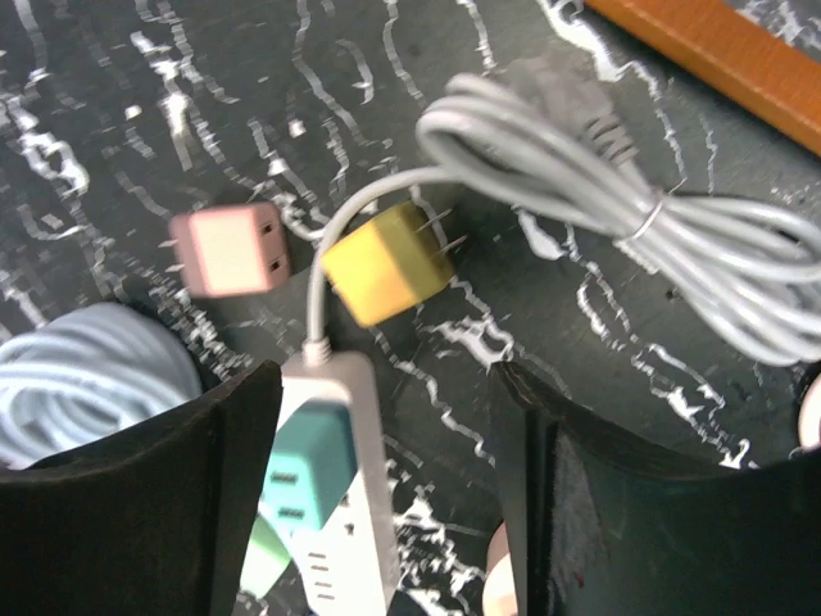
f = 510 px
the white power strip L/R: left
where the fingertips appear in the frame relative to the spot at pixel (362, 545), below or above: above
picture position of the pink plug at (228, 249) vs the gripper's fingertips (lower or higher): higher
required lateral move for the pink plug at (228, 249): left
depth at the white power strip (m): 0.28
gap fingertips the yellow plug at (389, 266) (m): 0.07
